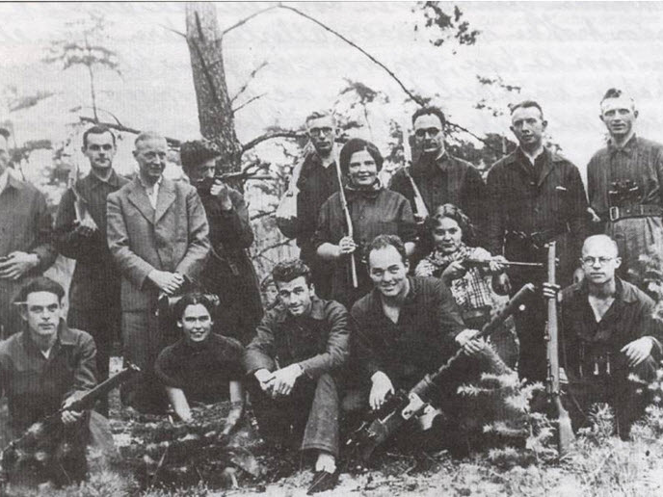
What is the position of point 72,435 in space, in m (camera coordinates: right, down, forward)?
(-1.58, 1.14, 4.26)

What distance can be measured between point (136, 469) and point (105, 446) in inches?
9.6

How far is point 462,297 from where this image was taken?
421 centimetres

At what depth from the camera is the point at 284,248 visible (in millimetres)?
4371

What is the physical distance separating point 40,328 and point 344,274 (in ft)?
6.15

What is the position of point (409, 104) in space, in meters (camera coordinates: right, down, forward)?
(0.51, -0.95, 4.62)

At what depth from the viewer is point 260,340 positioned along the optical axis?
4115 mm

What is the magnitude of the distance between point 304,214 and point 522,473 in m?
2.05

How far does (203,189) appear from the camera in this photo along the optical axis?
4.33 m

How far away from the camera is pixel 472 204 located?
4420 millimetres

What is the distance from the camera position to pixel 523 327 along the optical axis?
4.38 m

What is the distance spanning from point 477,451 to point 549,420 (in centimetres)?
49

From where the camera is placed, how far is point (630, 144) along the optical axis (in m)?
4.57

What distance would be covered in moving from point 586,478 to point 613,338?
2.85 ft

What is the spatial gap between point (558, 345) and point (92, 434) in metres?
2.92

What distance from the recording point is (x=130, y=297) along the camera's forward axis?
4.19 m

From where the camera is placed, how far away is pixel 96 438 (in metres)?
4.27

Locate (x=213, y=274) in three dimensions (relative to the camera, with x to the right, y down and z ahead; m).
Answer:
(-0.72, 0.16, 4.28)
